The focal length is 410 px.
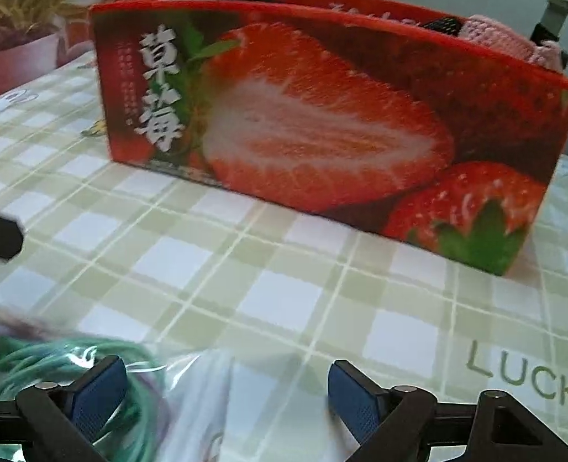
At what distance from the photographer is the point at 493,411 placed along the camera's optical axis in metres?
0.08

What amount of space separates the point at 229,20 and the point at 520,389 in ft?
0.81

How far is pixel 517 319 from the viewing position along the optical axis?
0.683 feet

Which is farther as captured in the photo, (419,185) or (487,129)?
(419,185)

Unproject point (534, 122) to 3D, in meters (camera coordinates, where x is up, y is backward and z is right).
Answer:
(0.058, -0.180, 0.131)

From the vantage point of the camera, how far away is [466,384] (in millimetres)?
173

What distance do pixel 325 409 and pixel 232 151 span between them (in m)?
0.17

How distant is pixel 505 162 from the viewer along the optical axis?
198 mm

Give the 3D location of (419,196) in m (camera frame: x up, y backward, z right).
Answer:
(0.021, -0.231, 0.079)

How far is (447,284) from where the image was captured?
227 millimetres

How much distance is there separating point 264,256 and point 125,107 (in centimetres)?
15.1

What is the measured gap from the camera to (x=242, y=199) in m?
0.28

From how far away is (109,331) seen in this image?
18.2 cm

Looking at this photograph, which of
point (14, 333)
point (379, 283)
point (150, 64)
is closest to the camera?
point (14, 333)

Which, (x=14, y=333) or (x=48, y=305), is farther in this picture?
(x=48, y=305)

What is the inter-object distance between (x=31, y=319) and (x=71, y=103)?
33.5 centimetres

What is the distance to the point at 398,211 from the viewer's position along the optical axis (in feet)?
0.79
